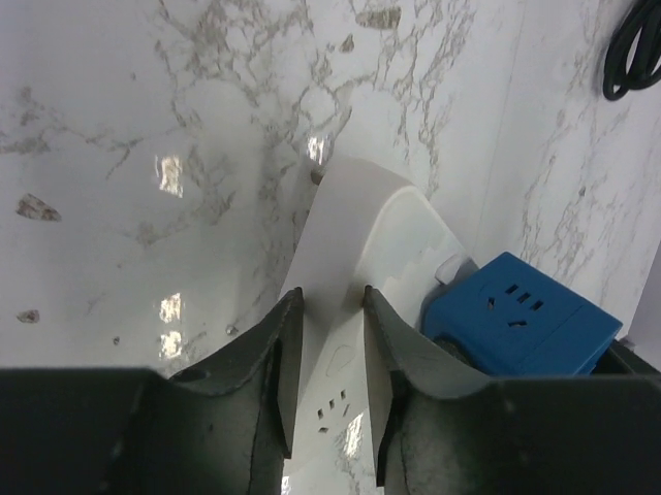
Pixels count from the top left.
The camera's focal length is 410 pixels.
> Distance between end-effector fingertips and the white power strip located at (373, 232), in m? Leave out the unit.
0.031
